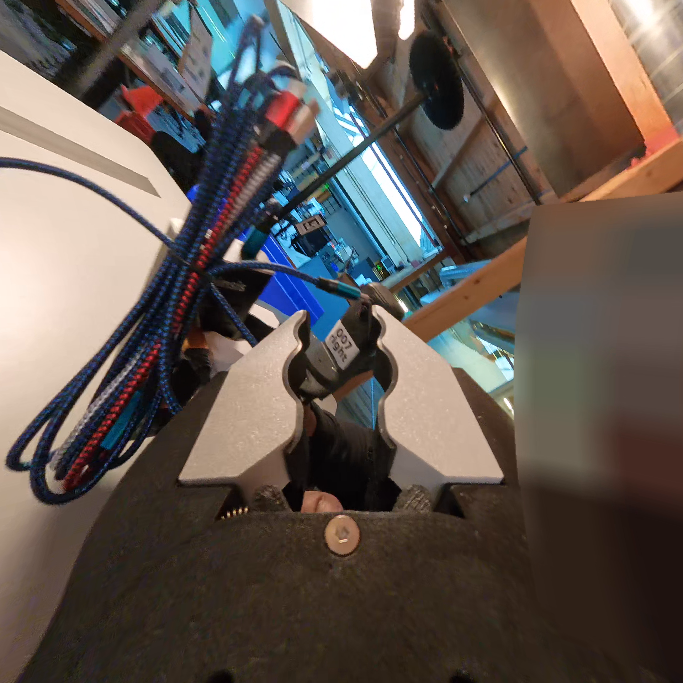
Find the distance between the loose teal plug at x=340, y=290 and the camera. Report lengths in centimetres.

approximately 15.9 centimetres

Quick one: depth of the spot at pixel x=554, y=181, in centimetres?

approximately 181.5 centimetres

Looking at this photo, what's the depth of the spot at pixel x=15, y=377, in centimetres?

approximately 19.8 centimetres

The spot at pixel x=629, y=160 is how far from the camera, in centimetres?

approximately 172.1 centimetres

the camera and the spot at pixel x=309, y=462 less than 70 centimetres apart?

yep

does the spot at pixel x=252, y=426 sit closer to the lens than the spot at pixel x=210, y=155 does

yep

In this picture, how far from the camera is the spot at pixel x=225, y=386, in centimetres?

approximately 8.8 centimetres

